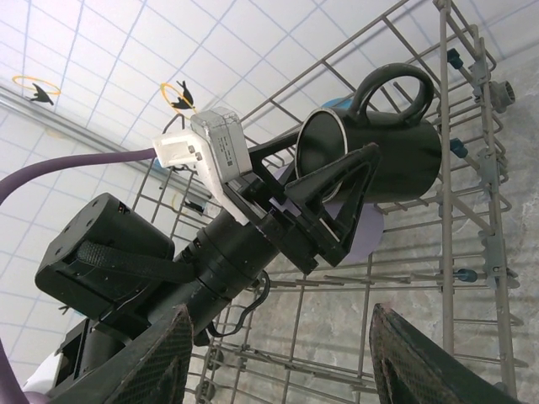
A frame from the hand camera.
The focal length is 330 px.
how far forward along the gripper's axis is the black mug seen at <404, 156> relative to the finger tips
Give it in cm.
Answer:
17.5 cm.
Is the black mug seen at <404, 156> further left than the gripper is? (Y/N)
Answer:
N.
